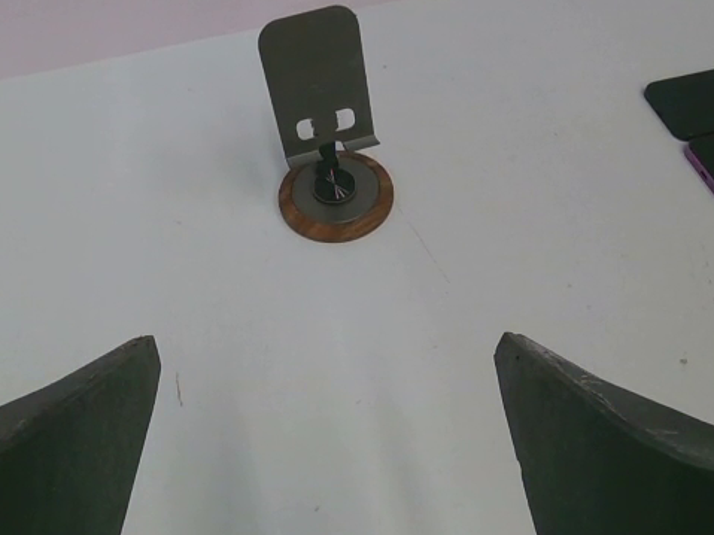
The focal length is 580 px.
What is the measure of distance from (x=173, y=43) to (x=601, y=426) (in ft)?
2.01

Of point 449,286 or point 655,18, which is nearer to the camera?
point 449,286

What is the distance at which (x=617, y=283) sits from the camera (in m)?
0.43

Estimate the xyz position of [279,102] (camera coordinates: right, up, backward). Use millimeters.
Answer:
(-54, 114, -401)

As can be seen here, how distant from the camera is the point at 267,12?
1.964ft

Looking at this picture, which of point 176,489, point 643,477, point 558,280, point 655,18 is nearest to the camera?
point 643,477

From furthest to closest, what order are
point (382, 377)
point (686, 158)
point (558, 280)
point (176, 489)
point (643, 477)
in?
point (686, 158)
point (558, 280)
point (382, 377)
point (176, 489)
point (643, 477)

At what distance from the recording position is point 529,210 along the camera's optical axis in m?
0.47

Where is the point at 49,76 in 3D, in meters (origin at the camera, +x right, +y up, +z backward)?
(-0.321, 0.199, -0.597)

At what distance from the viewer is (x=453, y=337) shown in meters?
0.41

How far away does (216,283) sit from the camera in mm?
446

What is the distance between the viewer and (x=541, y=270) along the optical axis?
439 mm

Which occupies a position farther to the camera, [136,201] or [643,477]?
[136,201]

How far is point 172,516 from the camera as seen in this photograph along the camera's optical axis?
1.151ft

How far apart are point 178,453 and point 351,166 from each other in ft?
0.86

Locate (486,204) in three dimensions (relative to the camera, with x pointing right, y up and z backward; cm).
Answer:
(10.4, 5.0, -47.6)

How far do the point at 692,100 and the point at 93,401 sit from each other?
1.847 ft

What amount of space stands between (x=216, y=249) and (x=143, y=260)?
0.06 meters

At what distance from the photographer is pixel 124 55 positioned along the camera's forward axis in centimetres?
59.8

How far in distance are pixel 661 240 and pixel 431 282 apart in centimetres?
17.8

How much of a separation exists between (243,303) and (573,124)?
0.33 metres

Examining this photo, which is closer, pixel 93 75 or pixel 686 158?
pixel 686 158

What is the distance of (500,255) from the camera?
1.468 ft
